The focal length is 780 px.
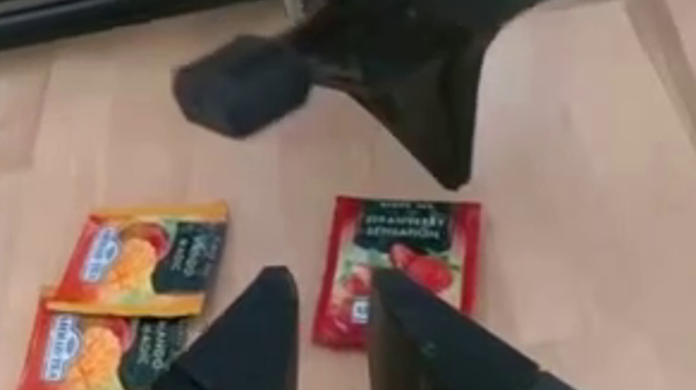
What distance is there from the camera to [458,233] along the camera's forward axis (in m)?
0.350

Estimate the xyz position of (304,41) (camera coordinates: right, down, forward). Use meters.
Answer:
(-0.017, -0.057, 0.289)

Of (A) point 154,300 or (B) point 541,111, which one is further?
(B) point 541,111

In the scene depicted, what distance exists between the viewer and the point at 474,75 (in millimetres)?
310

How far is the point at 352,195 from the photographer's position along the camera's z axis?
0.375 metres

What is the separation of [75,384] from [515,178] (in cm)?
21.8

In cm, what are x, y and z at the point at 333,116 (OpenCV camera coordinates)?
(-0.8, -4.1, 40.8)

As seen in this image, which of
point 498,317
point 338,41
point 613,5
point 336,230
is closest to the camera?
point 338,41

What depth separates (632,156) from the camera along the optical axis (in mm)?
366

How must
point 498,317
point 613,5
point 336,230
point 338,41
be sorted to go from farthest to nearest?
point 613,5, point 336,230, point 498,317, point 338,41

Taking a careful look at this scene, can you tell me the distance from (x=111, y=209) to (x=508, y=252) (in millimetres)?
193

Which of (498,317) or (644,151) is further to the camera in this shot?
(644,151)

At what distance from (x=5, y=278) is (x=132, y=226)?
7.1 centimetres

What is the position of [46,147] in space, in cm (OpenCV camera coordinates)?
(-17.1, -2.7, 42.6)

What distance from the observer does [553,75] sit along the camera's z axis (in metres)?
0.403

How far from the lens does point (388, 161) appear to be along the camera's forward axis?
384 millimetres

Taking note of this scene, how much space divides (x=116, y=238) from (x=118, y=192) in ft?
0.118

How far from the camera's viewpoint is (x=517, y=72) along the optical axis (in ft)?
1.334

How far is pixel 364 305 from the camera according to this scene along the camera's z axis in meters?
0.333

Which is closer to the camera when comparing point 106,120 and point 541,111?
point 541,111

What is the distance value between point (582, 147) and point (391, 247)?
0.340 ft

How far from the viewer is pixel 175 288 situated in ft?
1.142

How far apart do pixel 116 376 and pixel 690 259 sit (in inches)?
9.62
